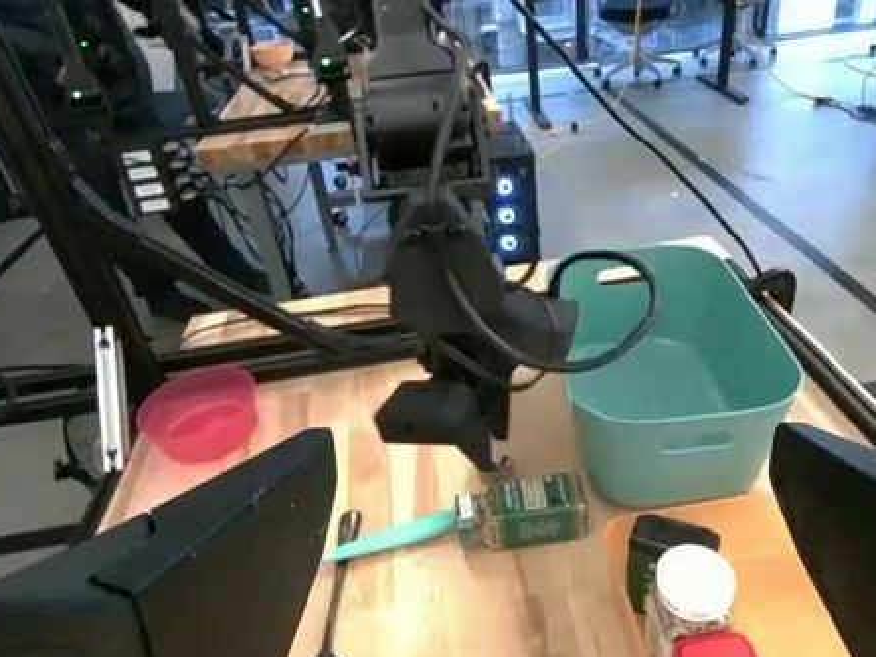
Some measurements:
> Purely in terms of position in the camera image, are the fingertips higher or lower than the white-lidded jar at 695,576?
Higher.
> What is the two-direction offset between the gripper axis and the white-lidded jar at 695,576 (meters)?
Right by 0.100 m; down by 0.204 m.
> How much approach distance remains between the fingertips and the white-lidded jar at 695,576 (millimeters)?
Approximately 215 mm.
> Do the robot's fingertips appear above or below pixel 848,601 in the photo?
Above.
